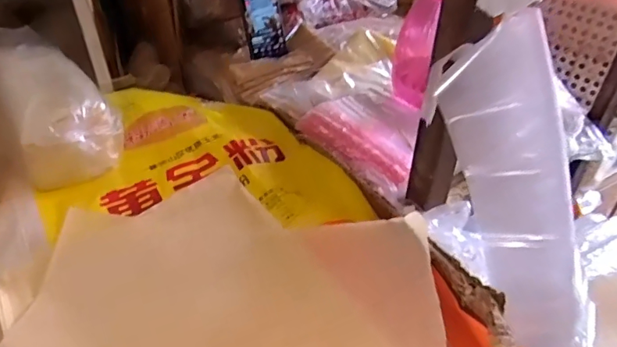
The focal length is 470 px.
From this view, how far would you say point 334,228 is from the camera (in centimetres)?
56.3

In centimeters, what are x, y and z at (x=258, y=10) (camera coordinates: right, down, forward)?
(-9.6, -30.8, 89.6)

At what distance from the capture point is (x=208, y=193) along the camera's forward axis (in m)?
0.634

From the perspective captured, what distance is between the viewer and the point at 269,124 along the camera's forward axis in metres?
0.782

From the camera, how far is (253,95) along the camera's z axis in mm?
834

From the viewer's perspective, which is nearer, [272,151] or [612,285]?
[272,151]

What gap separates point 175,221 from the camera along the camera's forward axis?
1.988 ft

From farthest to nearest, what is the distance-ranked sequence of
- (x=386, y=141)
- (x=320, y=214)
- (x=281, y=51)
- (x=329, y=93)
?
(x=281, y=51), (x=329, y=93), (x=386, y=141), (x=320, y=214)

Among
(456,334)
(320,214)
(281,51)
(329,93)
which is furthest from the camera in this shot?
(281,51)

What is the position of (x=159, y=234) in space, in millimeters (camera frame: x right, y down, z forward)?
(-195, 80, 591)

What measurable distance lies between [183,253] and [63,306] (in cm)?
15.1

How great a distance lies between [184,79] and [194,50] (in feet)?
0.224

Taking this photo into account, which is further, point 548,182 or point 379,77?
point 379,77

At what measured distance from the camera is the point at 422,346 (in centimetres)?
44.7

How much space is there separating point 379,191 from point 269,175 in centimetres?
16.2

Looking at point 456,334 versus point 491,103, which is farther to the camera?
point 456,334

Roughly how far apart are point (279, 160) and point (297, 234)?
16.9 cm

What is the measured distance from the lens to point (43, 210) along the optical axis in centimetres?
61.9

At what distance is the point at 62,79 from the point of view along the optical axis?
654mm

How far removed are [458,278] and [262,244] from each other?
227mm

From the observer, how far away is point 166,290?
538 mm

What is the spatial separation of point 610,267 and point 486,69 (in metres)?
0.373

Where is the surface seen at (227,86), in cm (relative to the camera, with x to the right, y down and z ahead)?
(-15.0, -16.0, 85.5)
